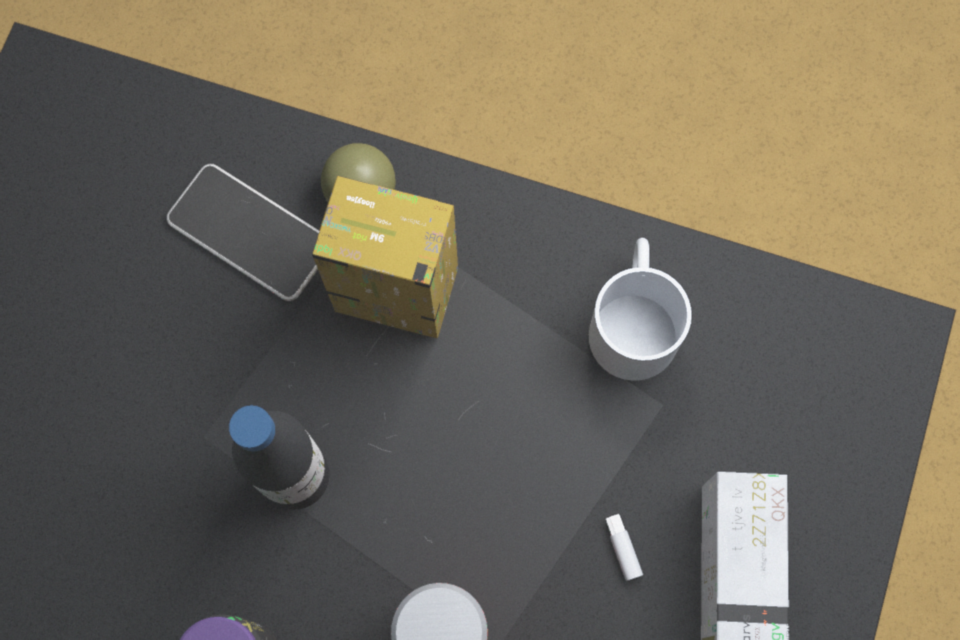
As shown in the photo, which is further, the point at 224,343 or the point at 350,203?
the point at 224,343

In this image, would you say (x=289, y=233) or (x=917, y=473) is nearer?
(x=289, y=233)

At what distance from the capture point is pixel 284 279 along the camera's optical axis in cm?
122.5

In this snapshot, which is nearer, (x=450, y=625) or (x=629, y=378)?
(x=450, y=625)

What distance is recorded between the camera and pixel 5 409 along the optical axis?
3.950 feet

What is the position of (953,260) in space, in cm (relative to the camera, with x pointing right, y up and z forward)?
(77.3, 9.7, 222.2)

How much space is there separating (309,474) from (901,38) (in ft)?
5.334

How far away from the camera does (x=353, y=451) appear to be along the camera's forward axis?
119.2 cm

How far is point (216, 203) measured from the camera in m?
1.245

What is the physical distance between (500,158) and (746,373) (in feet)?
3.704

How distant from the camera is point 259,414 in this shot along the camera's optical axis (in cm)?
96.6

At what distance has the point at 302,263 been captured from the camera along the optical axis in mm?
1229

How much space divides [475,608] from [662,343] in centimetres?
30.8

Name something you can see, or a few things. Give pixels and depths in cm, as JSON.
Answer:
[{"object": "bottle", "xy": [278, 457], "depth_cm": 101.6}, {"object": "phone", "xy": [247, 231], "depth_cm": 123.7}]

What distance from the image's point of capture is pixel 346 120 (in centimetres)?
229.3

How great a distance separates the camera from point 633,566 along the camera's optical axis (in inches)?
45.36

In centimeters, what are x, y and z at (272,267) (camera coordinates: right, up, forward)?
(-18.7, 4.7, 122.8)

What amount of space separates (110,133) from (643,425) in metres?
0.563
